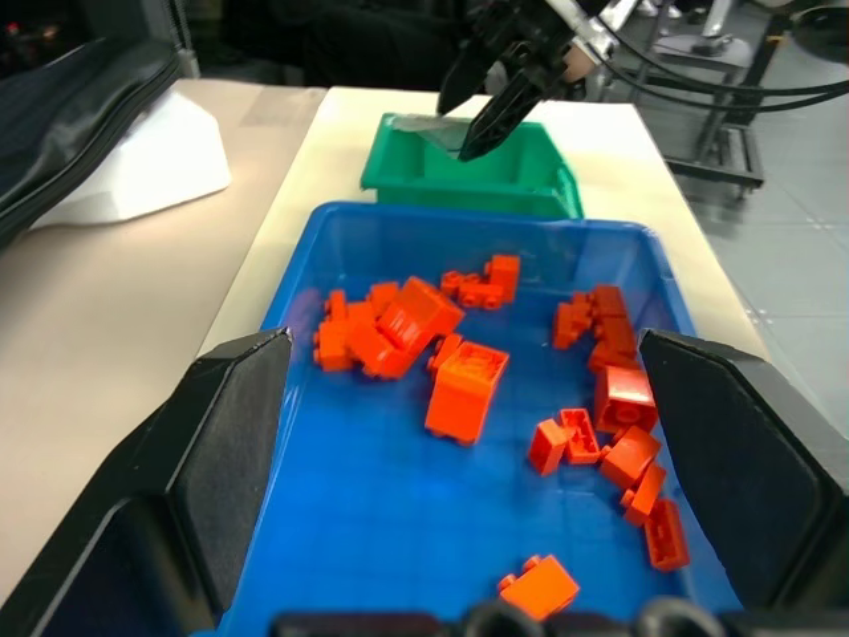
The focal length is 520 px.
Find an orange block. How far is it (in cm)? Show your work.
Pixel: (470, 374)
Edge pixels: (447, 435), (479, 346)
Apparent span = sqrt((479 - 447)^2 + (435 - 346)^2) = 95 px
Actual span ≈ 5.6 cm
Distance from the camera = focal length * actual span / apparent span = 520 * 5.6 / 95 = 30.7 cm
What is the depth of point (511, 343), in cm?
34.0
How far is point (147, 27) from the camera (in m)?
0.996
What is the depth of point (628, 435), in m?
0.275
